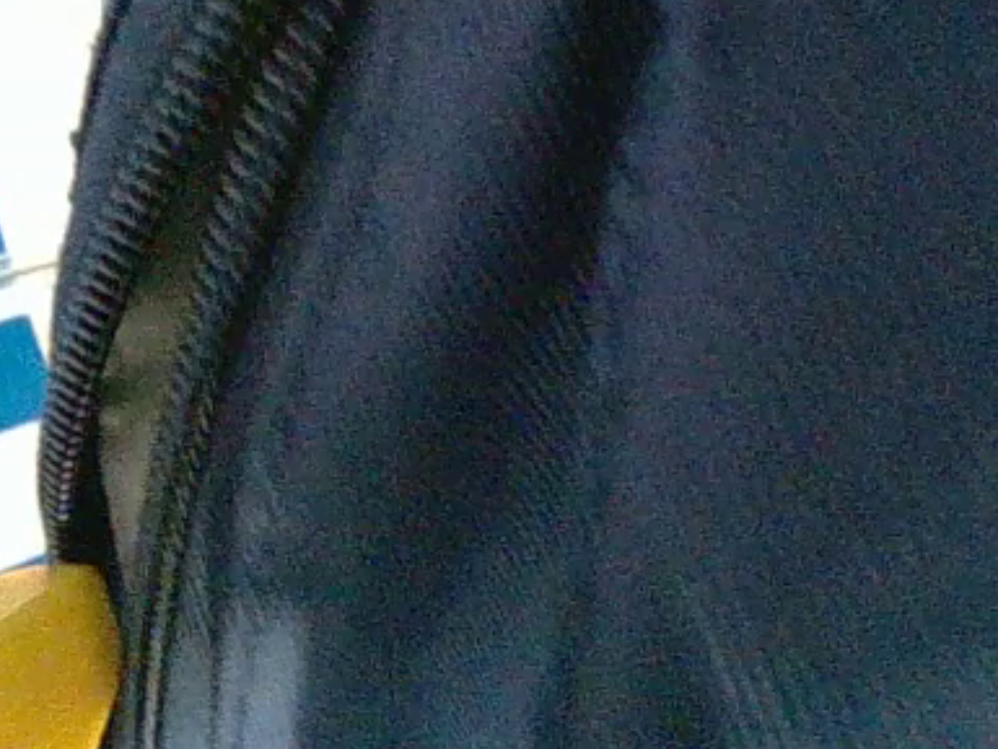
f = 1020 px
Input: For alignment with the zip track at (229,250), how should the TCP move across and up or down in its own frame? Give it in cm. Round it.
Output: 3 centimeters left / 3 centimeters up.
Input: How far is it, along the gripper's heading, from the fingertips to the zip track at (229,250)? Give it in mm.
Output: 8 millimeters.
